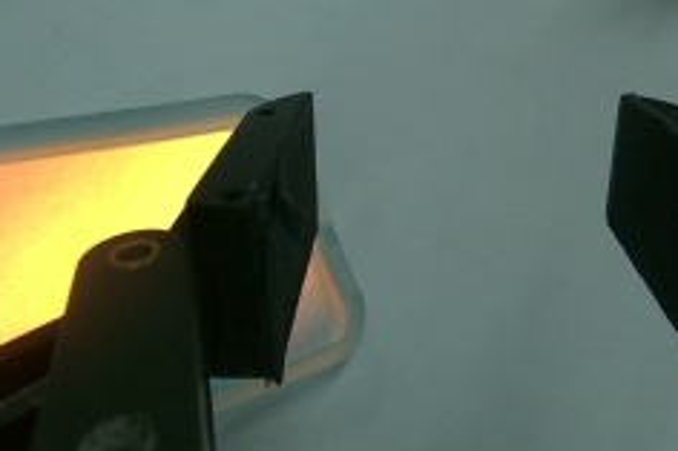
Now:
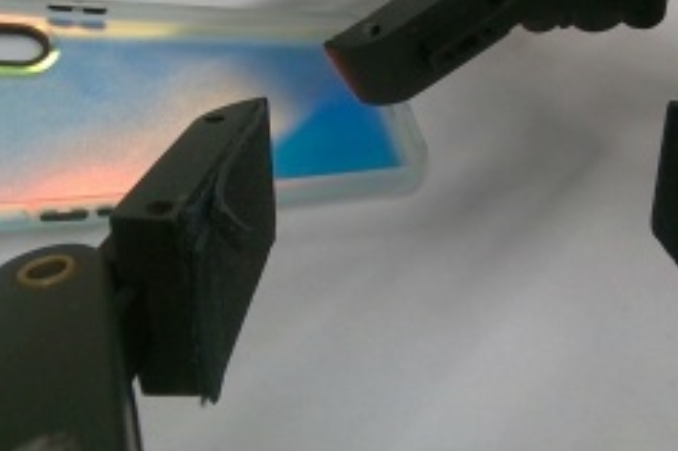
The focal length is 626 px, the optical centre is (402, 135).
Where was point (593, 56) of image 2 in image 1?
[562, 86]
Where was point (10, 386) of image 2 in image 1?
on the gripper
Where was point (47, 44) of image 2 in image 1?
out of view
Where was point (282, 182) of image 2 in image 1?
hidden
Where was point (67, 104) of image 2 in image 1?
out of view
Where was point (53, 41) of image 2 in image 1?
out of view
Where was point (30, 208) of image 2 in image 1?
out of view
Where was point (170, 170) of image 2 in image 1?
on the gripper
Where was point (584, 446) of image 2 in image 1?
out of view
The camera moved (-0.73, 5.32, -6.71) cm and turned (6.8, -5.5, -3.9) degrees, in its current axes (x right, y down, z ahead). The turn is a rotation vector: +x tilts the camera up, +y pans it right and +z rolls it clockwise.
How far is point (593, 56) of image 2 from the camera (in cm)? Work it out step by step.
In image 1: (562, 86)
Lens distortion: small
Corrected for the turn = (562, 86) rotated by (-6.8, 5.5, 3.9) degrees = (628, 173)
Shift in y = 173 - 56 = 117 px
Pixels from centre = 173 - 135 = 38 px
Depth = (focal length * move down - pixels from centre * move ahead) / shift = (626 * 5.32 - 38 * (-6.71)) / 117 = (3330.32 - (-254.98)) / 117 = 3585.3 / 117 = 30.6 cm
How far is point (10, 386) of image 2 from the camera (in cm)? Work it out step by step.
In image 1: it moves with the camera, so can't triangulate
Depth ≈ 5.0 cm
